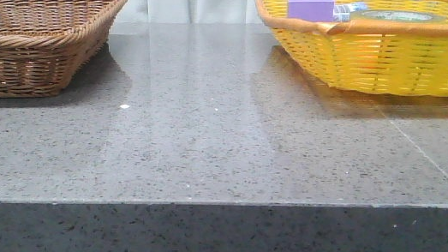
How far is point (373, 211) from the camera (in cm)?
25.0
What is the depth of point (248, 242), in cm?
26.0
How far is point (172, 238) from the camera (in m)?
0.260
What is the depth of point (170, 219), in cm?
25.5
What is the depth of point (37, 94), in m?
0.411
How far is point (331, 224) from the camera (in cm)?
25.4
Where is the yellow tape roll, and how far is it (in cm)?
(383, 15), 57.3 cm
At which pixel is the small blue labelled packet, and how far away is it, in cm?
(341, 13), 64.0 cm
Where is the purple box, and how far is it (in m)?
(313, 8), 0.568 m
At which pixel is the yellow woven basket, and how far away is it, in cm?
(435, 57), 34.0 cm
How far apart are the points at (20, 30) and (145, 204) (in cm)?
53.1
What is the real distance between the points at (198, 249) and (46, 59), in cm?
22.4
